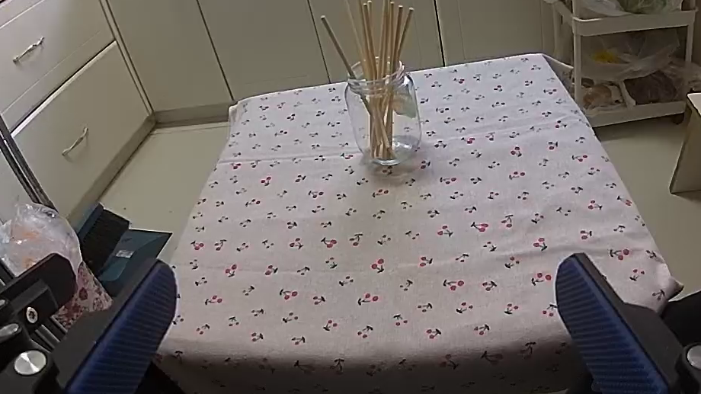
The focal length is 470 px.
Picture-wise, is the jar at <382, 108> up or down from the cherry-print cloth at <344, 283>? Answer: up
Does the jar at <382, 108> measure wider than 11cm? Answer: no
